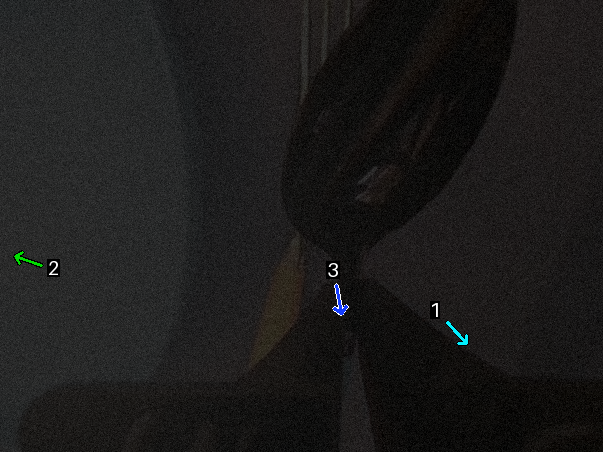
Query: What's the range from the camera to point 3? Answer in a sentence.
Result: Its depth is about 0.083 m.
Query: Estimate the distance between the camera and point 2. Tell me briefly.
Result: Close to 0.204 m.
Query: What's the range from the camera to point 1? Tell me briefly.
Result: About 0.133 m.
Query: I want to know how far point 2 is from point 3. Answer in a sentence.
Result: It's about 0.195 m.
